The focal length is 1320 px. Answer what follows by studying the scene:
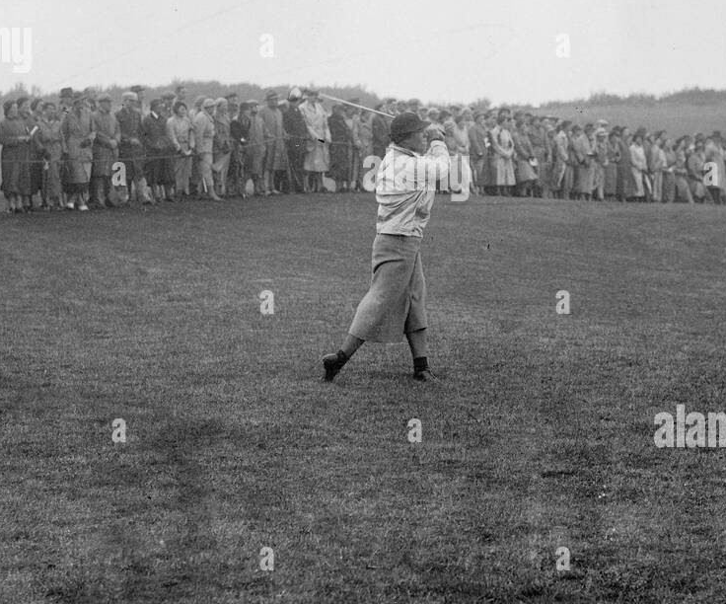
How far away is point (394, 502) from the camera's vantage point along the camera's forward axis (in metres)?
6.95

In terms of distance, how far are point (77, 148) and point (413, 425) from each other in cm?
1365

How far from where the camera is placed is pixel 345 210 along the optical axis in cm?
2196

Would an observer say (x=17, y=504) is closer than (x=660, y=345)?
Yes

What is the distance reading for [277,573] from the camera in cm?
596

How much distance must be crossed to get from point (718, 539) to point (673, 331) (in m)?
6.66

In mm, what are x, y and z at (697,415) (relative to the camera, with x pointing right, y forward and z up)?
(2245, 8855, -764)

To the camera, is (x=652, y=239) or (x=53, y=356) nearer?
(x=53, y=356)

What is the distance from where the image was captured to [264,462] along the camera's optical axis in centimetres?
766

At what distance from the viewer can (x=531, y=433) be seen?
848cm

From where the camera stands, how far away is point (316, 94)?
24257mm

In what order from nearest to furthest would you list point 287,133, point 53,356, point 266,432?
point 266,432 < point 53,356 < point 287,133

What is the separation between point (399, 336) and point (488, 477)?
2319 millimetres

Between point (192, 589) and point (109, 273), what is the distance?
9.52m

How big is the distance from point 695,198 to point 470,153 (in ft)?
25.9

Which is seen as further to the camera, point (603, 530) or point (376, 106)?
point (376, 106)

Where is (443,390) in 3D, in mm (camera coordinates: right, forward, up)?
(587, 9682, -641)

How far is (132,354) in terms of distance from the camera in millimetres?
10801

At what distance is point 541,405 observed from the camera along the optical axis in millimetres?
9316

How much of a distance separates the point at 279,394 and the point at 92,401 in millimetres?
1282

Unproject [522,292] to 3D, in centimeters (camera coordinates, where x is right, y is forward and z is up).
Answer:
(183, 1518, 11)

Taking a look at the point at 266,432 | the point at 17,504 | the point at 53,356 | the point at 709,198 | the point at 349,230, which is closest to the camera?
the point at 17,504

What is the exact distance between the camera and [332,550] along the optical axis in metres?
6.26
